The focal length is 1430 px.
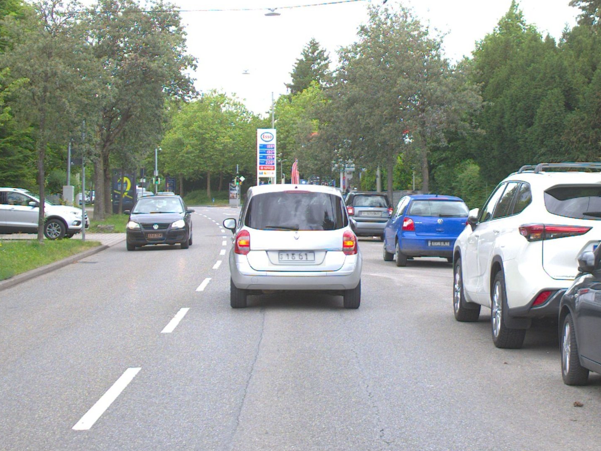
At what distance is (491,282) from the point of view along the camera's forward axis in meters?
15.1

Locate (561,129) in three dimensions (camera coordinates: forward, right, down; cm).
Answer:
(4343, 792, -289)

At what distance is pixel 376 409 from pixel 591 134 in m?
34.0

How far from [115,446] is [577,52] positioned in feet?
137

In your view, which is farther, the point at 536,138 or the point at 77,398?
the point at 536,138

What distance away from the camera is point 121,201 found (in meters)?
68.1

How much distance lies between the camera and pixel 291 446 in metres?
8.67

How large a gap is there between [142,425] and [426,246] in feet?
63.2

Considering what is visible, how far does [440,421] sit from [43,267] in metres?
18.9

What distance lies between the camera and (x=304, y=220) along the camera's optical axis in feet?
56.1

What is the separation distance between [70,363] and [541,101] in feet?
110

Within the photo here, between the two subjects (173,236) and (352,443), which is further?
(173,236)

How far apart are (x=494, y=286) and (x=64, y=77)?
981 inches

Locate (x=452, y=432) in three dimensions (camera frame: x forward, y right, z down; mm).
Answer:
(9143, 970, 1312)

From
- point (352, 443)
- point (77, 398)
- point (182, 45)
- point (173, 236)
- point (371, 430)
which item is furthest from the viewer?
point (182, 45)

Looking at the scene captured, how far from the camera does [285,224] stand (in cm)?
1702

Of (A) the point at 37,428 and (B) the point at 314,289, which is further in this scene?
(B) the point at 314,289

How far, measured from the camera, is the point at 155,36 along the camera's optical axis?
204 feet

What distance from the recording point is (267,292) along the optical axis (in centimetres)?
1710

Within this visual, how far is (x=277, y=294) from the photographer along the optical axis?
674 inches

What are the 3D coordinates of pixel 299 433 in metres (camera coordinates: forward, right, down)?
(9.08, 0.00, 1.30)

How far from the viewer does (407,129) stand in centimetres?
4490

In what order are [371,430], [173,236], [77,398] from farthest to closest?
[173,236] > [77,398] > [371,430]
